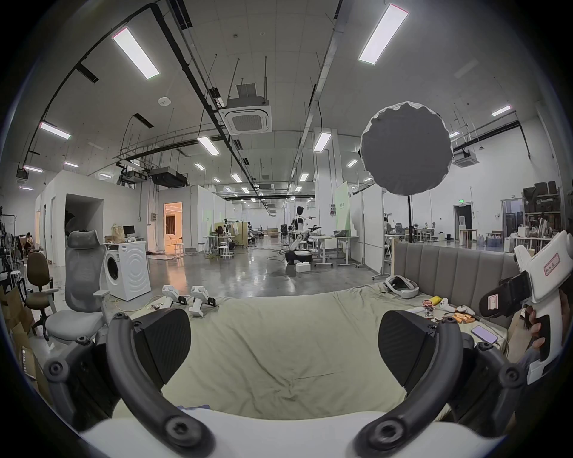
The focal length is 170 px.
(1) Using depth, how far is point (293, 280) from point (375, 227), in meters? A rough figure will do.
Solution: around 1.90 m
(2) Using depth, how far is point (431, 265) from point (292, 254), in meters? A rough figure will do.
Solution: around 3.62 m
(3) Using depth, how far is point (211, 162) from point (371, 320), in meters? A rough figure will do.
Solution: around 7.94 m
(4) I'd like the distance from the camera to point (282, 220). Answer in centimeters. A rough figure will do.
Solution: around 743 cm
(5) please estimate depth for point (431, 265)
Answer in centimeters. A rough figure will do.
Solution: around 84 cm
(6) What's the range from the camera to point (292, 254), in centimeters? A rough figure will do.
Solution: around 435 cm
